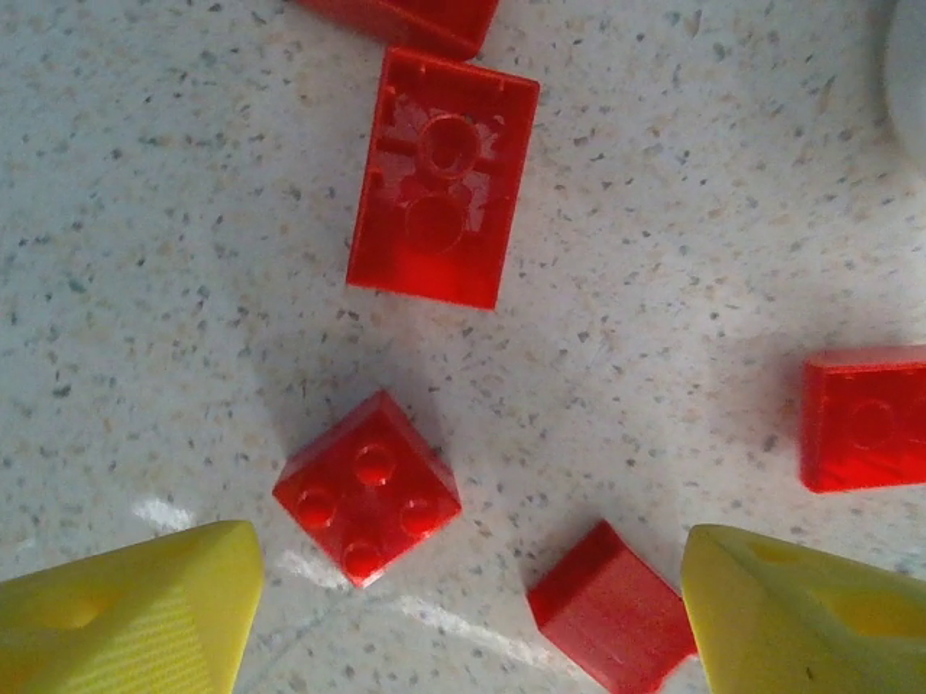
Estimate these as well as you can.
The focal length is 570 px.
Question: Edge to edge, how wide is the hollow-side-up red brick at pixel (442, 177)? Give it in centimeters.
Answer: Roughly 3 cm

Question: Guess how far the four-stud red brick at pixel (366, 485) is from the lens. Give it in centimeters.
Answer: Roughly 13 cm

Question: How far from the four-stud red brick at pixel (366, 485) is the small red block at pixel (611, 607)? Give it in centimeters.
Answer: Roughly 7 cm

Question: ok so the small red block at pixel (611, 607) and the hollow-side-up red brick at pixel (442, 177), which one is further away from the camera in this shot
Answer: The small red block

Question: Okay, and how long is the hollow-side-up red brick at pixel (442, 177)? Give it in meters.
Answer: Roughly 0.05 m

